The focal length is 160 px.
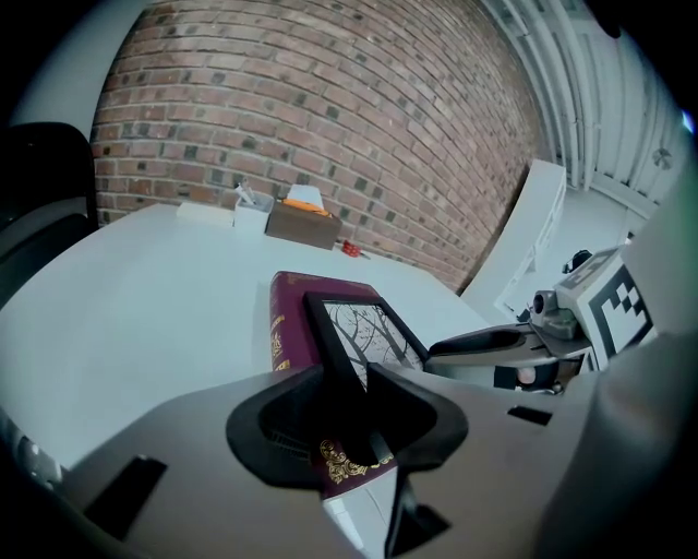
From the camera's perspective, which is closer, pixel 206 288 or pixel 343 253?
pixel 206 288

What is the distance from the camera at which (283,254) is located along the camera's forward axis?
358 millimetres

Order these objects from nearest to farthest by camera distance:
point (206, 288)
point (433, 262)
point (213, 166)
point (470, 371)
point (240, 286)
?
1. point (470, 371)
2. point (206, 288)
3. point (240, 286)
4. point (213, 166)
5. point (433, 262)

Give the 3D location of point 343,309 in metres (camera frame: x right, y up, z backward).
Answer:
(-0.005, -0.033, -0.177)

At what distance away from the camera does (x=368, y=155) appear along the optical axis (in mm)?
482

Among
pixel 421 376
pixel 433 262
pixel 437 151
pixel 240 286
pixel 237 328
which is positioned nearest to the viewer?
pixel 421 376

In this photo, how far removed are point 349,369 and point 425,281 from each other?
655mm

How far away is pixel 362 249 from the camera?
0.69 metres

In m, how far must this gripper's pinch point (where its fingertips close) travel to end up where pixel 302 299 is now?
0.09

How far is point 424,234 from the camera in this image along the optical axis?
75.9 centimetres

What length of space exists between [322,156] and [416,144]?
369mm

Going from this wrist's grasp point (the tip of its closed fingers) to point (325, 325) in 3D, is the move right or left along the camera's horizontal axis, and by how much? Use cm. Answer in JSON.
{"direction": "left", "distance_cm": 2.8}

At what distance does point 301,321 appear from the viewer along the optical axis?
0.15 metres

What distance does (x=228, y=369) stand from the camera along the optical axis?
12.2 cm

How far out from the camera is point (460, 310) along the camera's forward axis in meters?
0.54

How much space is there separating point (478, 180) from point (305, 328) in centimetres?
108.9

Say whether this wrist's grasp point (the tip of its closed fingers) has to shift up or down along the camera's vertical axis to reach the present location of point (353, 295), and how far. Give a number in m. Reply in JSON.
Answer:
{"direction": "up", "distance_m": 0.033}

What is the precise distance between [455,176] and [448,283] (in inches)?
28.62

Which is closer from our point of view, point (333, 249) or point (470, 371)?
point (470, 371)

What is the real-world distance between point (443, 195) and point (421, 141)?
27.7 centimetres

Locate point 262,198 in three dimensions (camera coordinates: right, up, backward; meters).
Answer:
(-0.259, 0.247, -0.437)

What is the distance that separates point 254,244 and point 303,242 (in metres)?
0.14

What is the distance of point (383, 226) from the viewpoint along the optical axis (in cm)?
66.1

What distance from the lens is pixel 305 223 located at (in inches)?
16.88

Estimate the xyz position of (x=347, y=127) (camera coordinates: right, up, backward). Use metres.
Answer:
(-0.002, 0.481, -0.409)

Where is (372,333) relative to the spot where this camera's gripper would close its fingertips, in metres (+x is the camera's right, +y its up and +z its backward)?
(0.017, -0.002, -0.052)

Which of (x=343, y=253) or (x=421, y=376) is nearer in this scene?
(x=421, y=376)
